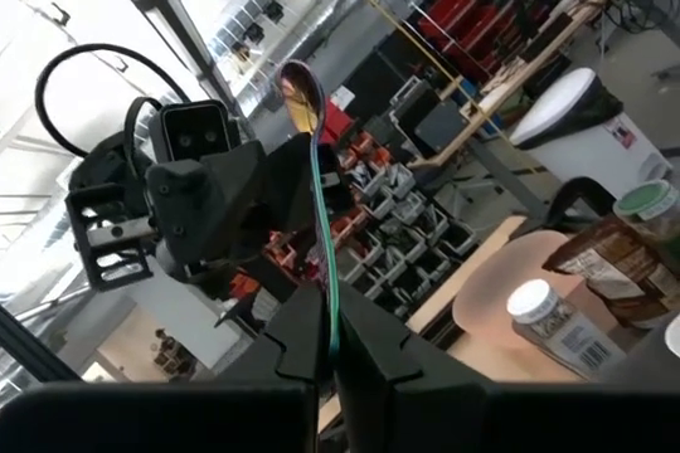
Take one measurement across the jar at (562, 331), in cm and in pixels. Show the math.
Physical span ≈ 4.8 cm
Edges: (545, 351), (580, 311)
Span in pixels = √((580 - 545)² + (351 - 311)²) = 53 px
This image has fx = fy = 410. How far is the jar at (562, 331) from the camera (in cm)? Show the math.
Depth = focal length × physical span / span in pixels = 410 × 4.8 / 53 = 37.1 cm
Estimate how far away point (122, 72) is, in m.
3.64
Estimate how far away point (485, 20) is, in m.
4.37
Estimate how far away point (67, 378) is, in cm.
65.7
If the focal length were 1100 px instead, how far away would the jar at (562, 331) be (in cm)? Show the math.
Depth = focal length × physical span / span in pixels = 1100 × 4.8 / 53 = 99.6 cm
